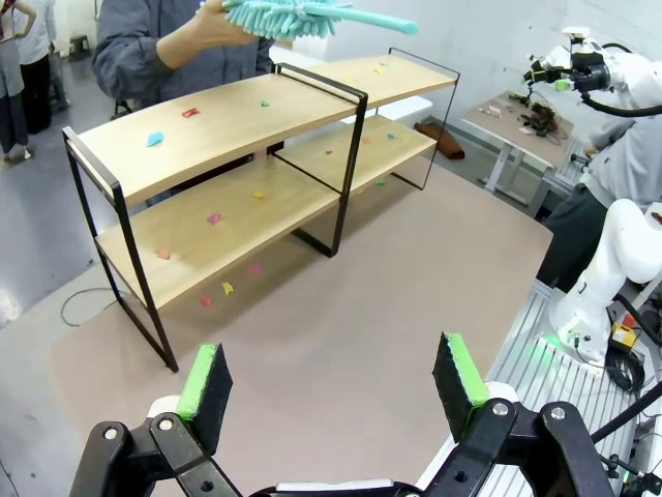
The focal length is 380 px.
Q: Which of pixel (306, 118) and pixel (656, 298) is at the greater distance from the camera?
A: pixel (656, 298)
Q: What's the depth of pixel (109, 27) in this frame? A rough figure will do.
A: 550 mm
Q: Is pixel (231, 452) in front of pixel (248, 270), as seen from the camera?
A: yes
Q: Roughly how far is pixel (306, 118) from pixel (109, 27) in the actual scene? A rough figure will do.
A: 478 mm
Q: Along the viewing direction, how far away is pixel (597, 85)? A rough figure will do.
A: 618 mm
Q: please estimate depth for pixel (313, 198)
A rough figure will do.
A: 676 mm
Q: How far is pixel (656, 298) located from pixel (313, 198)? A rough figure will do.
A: 3098 mm
